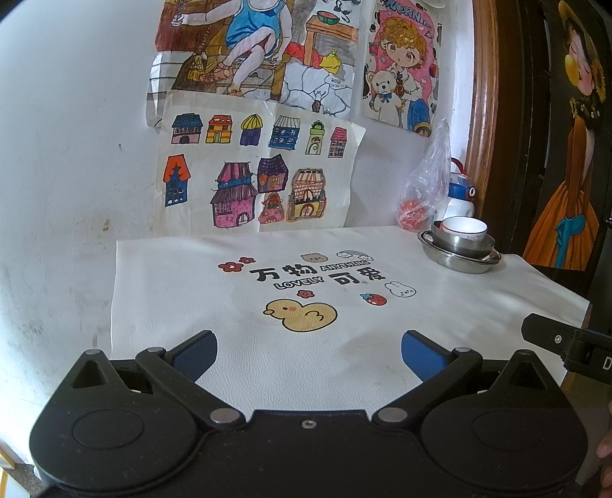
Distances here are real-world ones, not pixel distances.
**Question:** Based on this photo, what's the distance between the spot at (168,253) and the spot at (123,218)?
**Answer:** 10.7 centimeters

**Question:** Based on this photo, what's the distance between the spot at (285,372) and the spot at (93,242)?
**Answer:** 37.6 centimeters

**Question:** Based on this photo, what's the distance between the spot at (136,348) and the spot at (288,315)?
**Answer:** 14.8 centimeters

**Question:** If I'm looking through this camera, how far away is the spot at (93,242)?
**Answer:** 36.1 centimeters

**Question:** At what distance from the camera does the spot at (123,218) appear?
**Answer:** 37.8 centimeters

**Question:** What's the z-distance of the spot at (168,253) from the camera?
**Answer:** 37.0 centimeters

